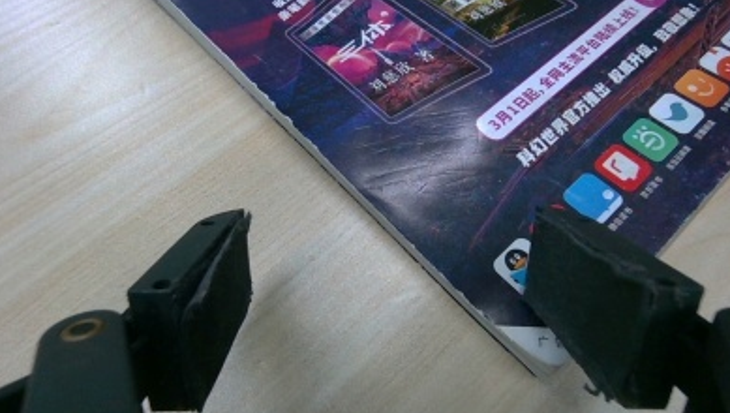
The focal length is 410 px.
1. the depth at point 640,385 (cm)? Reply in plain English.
From the lens, point 640,385 is about 6.5 cm away.
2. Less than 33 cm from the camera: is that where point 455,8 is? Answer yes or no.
yes
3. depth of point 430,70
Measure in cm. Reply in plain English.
Along the camera's viewing axis, point 430,70 is 13.9 cm out.
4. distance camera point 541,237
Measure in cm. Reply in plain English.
The camera sees point 541,237 at a depth of 8.6 cm.
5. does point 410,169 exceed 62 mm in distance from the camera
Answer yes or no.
yes
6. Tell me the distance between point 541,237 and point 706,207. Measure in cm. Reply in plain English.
As the crow flies, point 541,237 to point 706,207 is 7.5 cm.
